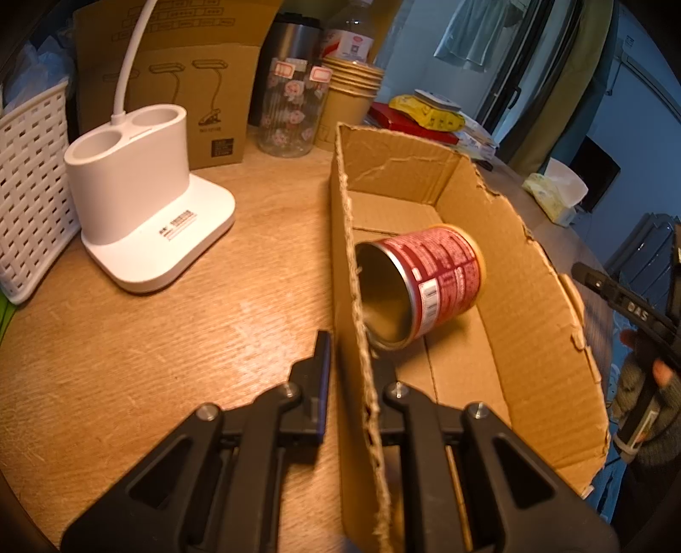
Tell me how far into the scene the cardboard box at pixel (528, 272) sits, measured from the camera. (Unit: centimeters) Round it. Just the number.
14
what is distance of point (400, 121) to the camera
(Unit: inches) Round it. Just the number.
14
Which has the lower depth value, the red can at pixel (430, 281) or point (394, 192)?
red can at pixel (430, 281)
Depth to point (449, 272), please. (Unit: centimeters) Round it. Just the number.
11
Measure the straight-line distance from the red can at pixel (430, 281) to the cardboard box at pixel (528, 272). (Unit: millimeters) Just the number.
89
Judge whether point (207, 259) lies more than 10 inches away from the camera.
No
